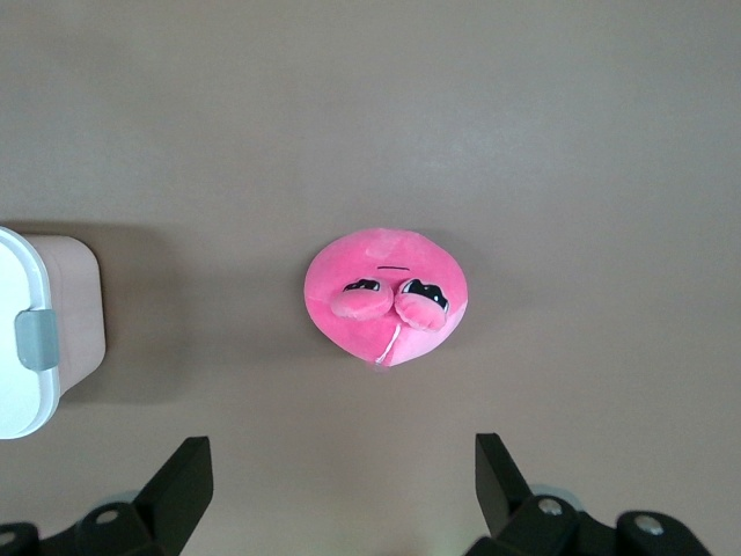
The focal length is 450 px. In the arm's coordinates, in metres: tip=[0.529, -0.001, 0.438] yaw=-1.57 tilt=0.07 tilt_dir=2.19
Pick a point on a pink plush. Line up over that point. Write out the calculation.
Pink plush: pixel (384, 292)
Spot straight below the gripper: (375, 299)
Gap right in the picture ~ 0.009 m
Gap up in the picture ~ 0.006 m
Picture right, in the arm's axes = (cos(yaw), sin(yaw)) = (cos(-1.57), sin(-1.57)) = (0.001, -1.000)
Picture up, in the arm's axes = (-sin(yaw), cos(yaw)) = (1.000, 0.001)
Move = gap right * picture right + gap up * picture up = 0.009 * (0.001, -1.000) + 0.006 * (1.000, 0.001) = (0.006, -0.009) m
New position = tip + move = (0.529, -0.001) + (0.006, -0.009) = (0.535, -0.010) m
Length of the move = sqrt(0.006**2 + (-0.009)**2) = 0.011 m
Lined up to begin with (within 0.02 m)? 0.011 < 0.02, so yes
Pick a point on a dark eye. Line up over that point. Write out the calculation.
Dark eye: pixel (415, 286)
Spot straight below the gripper: (375, 299)
Gap right in the picture ~ 0.038 m
Gap up in the picture ~ 0.008 m
Picture right, in the arm's axes = (cos(yaw), sin(yaw)) = (cos(-1.57), sin(-1.57)) = (0.001, -1.000)
Picture up, in the arm's axes = (-sin(yaw), cos(yaw)) = (1.000, 0.001)
Move = gap right * picture right + gap up * picture up = 0.038 * (0.001, -1.000) + 0.008 * (1.000, 0.001) = (0.008, -0.038) m
New position = tip + move = (0.529, -0.001) + (0.008, -0.038) = (0.537, -0.039) m
Length of the move = sqrt(0.008**2 + (-0.038)**2) = 0.039 m
Lined up to begin with (within 0.02 m)? 0.039 >= 0.02, so no
